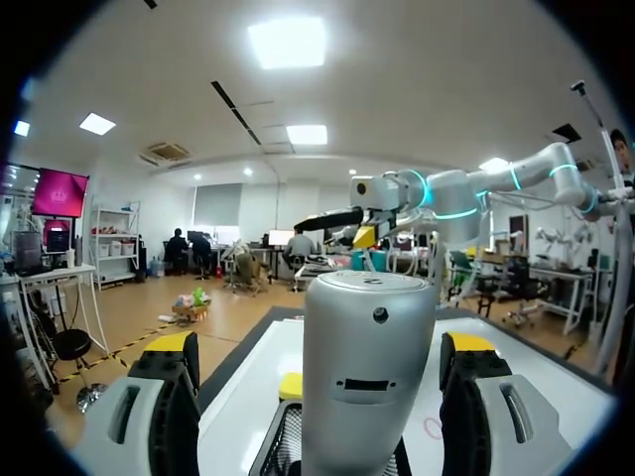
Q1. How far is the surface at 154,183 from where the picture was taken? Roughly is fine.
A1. around 362 centimeters

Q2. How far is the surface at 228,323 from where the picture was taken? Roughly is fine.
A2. around 211 centimeters

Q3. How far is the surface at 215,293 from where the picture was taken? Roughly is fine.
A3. around 327 centimeters

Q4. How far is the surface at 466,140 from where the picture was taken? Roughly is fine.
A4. around 239 centimeters

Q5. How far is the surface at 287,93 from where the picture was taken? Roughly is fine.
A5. around 190 centimeters

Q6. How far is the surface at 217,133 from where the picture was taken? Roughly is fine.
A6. around 264 centimeters

